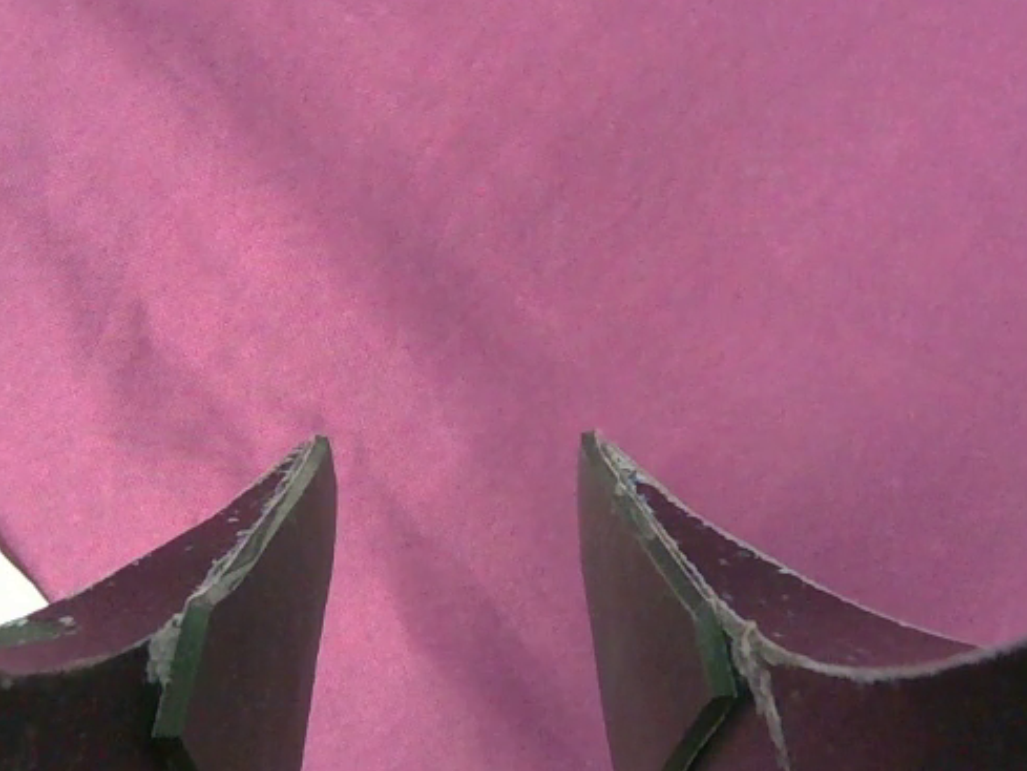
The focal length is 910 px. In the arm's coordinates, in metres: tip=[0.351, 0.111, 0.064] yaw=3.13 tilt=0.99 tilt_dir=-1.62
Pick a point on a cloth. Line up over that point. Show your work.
Cloth: at (805, 167)
Spot straight below the gripper: (442, 458)
Offset right in the image ≈ 0.084 m
Offset up in the image ≈ 0.068 m
Image right, in the arm's axes = (cos(yaw), sin(yaw)) = (cos(3.13), sin(3.13)) = (-1.000, 0.012)
Image up, in the arm's axes = (-sin(yaw), cos(yaw)) = (-0.012, -1.000)
Move = offset right × image right + offset up × image up = 0.084 × (-1.000, 0.012) + 0.068 × (-0.012, -1.000) = (-0.085, -0.067) m
Goal = tip + move = (0.351, 0.111) + (-0.085, -0.067) = (0.266, 0.044) m
Length of the move = √((-0.085)² + (-0.067)²) = 0.108 m
Lined up to begin with (within 0.02 m)? 0.108 ≥ 0.02, so no
